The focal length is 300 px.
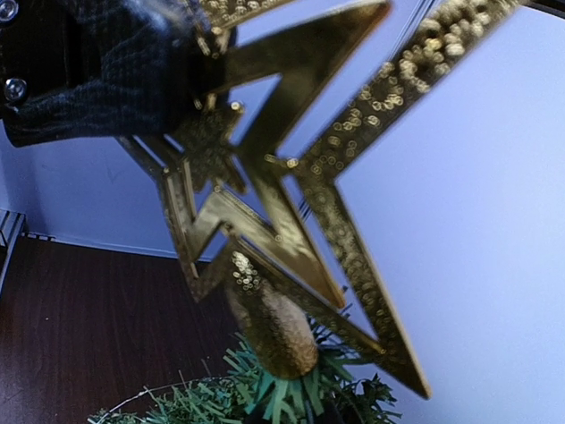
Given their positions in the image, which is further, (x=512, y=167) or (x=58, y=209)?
(x=58, y=209)

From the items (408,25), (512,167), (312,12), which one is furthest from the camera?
(408,25)

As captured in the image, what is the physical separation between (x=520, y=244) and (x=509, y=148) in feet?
0.596

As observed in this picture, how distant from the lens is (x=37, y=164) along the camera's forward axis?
0.490m

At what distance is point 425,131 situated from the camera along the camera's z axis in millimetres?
613

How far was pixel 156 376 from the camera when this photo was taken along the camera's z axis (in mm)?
443

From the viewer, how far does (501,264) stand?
0.437m

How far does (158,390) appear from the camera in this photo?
1.391ft

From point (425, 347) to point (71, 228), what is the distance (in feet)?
2.739

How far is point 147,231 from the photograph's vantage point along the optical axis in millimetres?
705

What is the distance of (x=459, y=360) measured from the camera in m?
0.458

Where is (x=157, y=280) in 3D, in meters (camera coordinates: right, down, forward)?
(-0.279, 0.153, 0.629)

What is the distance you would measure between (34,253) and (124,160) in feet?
0.934

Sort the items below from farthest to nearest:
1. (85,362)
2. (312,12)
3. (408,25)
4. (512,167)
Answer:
(408,25)
(312,12)
(512,167)
(85,362)

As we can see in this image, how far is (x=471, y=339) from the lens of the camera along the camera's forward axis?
0.451 meters

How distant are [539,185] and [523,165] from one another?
50 millimetres

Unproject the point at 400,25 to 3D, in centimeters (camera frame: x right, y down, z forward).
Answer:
(29.2, -46.1, 61.3)

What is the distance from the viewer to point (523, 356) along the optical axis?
36.3 centimetres

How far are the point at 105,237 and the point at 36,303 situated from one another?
272 mm

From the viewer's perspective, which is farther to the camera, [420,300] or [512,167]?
[420,300]

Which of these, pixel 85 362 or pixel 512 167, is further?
pixel 512 167

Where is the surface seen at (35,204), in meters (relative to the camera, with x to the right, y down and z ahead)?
(-0.565, -0.016, 0.533)

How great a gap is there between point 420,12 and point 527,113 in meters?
0.375
